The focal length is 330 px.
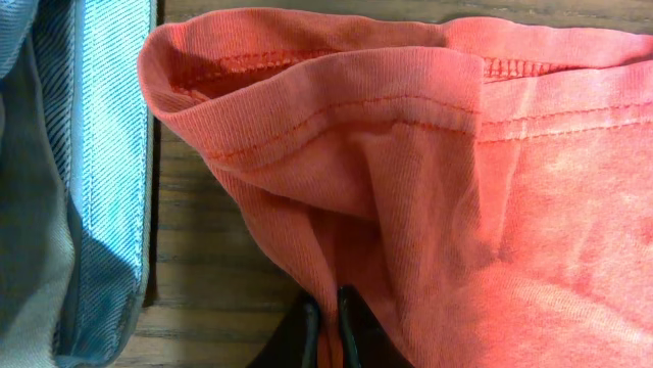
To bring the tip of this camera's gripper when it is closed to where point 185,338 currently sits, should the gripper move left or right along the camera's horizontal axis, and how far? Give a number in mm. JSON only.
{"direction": "left", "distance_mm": 42}

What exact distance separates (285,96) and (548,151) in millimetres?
83

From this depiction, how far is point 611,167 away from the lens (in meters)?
0.104

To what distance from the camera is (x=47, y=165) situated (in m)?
0.079

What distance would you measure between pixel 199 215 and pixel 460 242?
0.078 meters

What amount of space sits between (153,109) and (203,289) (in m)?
0.053

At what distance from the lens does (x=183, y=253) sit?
0.320 ft

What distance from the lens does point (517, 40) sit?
100 millimetres

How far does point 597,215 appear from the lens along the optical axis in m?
0.103

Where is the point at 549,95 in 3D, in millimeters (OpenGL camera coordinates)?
(68, 28, -102)

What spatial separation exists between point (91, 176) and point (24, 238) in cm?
1.9

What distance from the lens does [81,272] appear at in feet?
0.270

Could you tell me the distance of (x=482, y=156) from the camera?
10.0 centimetres

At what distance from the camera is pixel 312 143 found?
0.094 metres

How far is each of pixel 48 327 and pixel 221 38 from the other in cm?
8.0

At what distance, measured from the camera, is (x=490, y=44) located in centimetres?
9.9

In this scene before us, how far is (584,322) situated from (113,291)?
0.136 metres

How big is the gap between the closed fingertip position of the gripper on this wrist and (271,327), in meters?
0.018

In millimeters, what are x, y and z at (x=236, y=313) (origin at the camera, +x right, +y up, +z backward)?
(-28, -38, -98)

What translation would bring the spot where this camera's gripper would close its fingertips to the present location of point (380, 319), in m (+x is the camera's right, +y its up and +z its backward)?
(0.016, -0.005, -0.001)

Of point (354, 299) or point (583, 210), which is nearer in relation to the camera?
point (354, 299)

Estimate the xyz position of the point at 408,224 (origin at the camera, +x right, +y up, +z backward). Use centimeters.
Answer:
(2.2, -1.1, -9.3)
